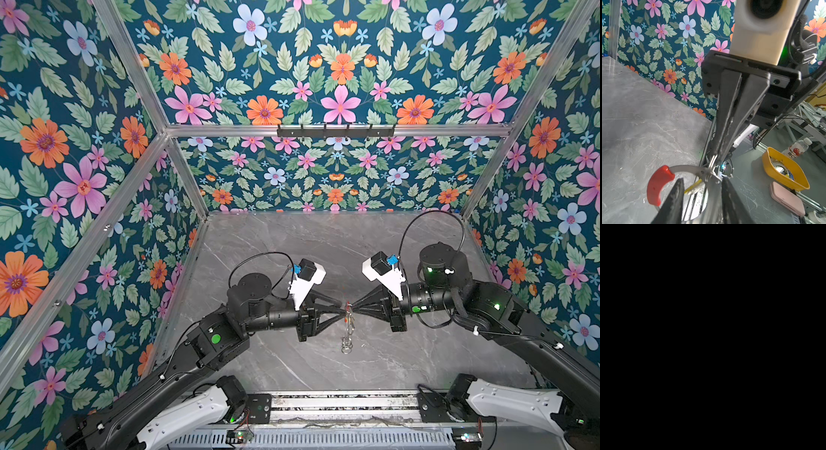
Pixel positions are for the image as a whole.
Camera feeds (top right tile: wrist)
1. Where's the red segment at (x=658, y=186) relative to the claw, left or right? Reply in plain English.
Relative to the end effector, the red segment at (x=658, y=186) falls on the left.
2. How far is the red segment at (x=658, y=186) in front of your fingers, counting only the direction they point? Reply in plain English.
Along the gripper's pointing direction, the red segment at (x=658, y=186) lies ahead of the fingertips by 2.4 cm.
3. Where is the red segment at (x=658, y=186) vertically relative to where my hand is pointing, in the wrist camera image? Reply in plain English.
In the tool frame, the red segment at (x=658, y=186)'s up/down displacement from the approach line is 3.4 cm down.
